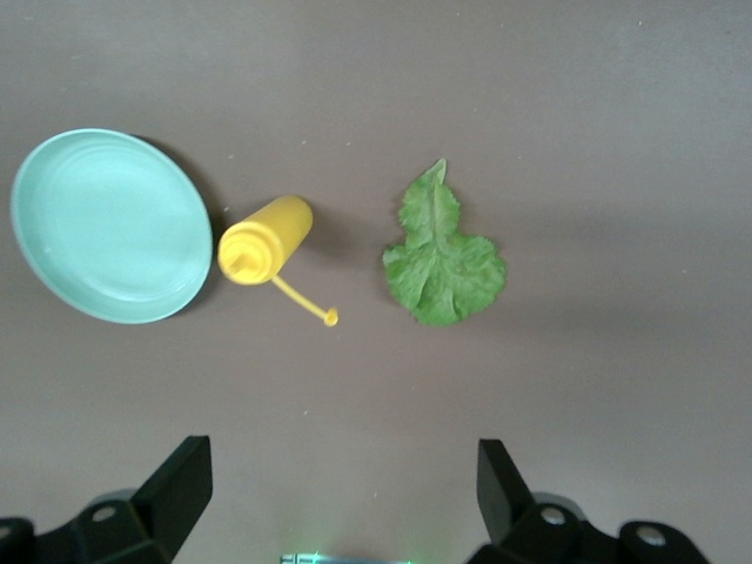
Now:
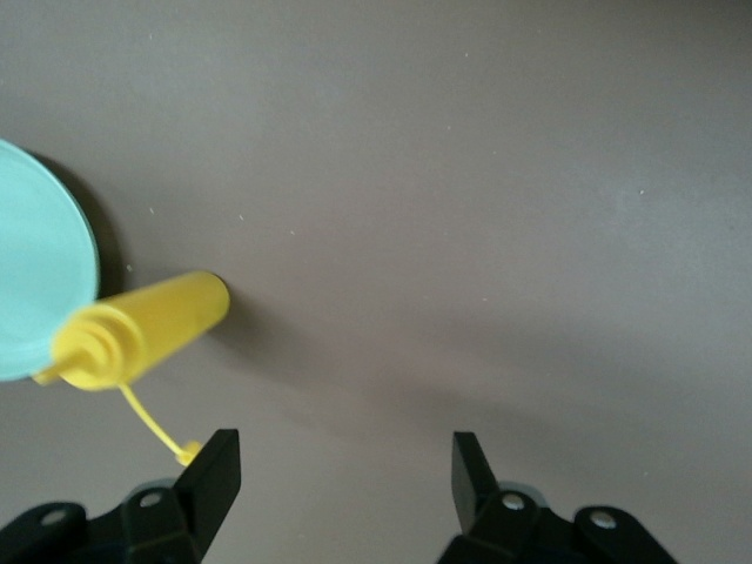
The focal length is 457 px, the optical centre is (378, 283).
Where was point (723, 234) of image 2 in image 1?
[722, 40]
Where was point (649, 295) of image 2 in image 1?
[661, 116]
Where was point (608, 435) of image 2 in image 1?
[646, 246]
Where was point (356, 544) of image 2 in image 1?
[458, 383]
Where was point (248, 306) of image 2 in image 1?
[327, 214]
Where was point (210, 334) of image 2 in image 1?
[303, 244]
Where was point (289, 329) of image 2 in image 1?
[365, 224]
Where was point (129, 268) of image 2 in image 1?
[227, 210]
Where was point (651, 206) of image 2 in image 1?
[650, 34]
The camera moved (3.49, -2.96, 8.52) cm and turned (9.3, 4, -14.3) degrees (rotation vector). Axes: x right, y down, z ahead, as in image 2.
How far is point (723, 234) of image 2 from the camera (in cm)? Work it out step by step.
Same point in image 1: (722, 40)
Lens distortion: small
Without the rotation = (722, 40) rotated by (-9.3, -4, 14.3) degrees = (693, 214)
Parallax in x = 693 - 723 = -30 px
Pixels from centre = 693 - 378 = 315 px
Depth = (focal length · move right - pixels from centre · move ahead) / parallax = (457 · 3.49 - 315 · 8.52) / (-30) = (1594.93 - 2683.8) / (-30) = -1088.87 / (-30) = 36.3 cm
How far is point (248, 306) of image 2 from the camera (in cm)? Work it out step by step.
Same point in image 1: (327, 214)
Lens distortion: small
Without the rotation = (327, 214) rotated by (-9.3, -4, 14.3) degrees = (305, 273)
Parallax in x = 305 - 248 = 57 px
Pixels from centre = 305 - 378 = -73 px
Depth = (focal length · move right - pixels from centre · move ahead) / parallax = (457 · 3.49 - (-73) · 8.52) / 57 = (1594.93 - (-621.96)) / 57 = 2216.89 / 57 = 38.9 cm
